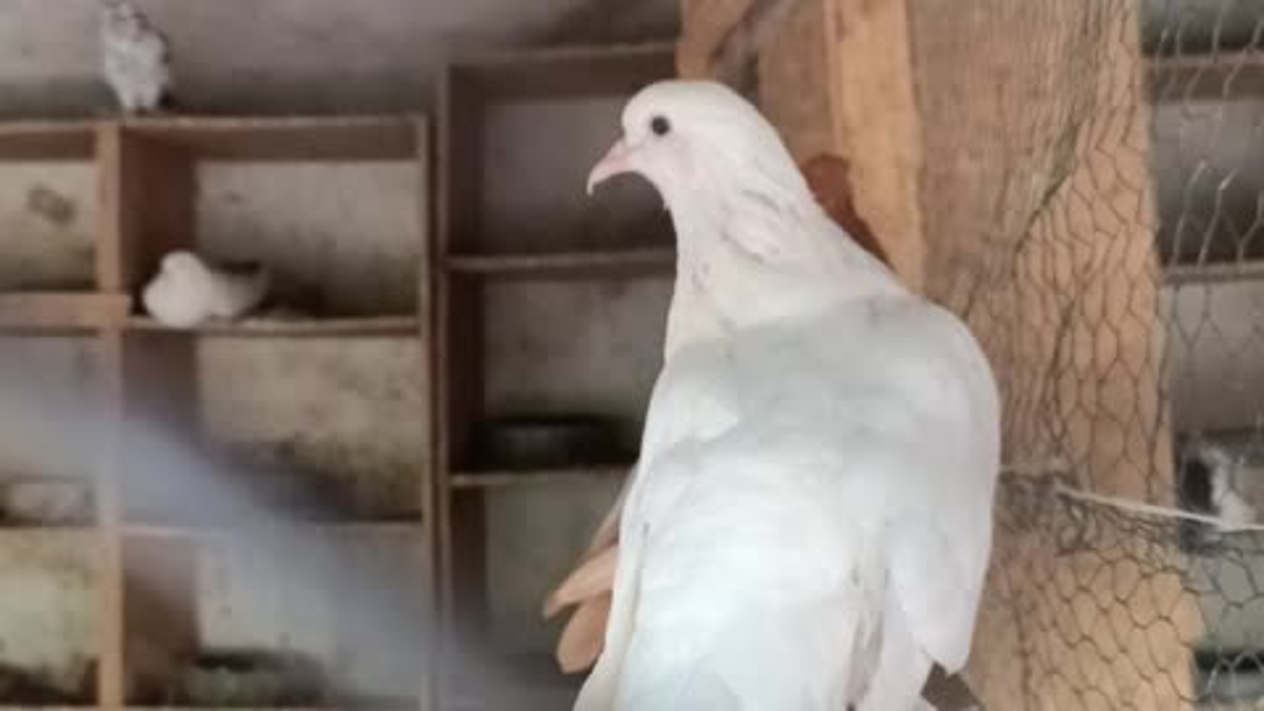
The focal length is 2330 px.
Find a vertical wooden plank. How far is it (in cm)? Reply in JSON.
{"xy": [456, 364], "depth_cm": 418.2}
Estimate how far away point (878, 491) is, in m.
2.306
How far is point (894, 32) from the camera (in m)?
2.581
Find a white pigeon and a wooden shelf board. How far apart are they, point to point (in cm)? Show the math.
White pigeon: at (201, 290), depth ~ 406.9 cm
Wooden shelf board: at (288, 138), depth ~ 423.8 cm
Offset across the image ~ 30.9 cm
Depth offset = 423.8 - 406.9 = 16.9 cm
Distance = sqrt(offset across the image**2 + depth offset**2) = sqrt(30.9**2 + 16.9**2) = 35.2 cm
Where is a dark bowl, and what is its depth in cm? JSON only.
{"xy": [549, 441], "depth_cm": 415.7}
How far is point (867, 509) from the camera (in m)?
2.302
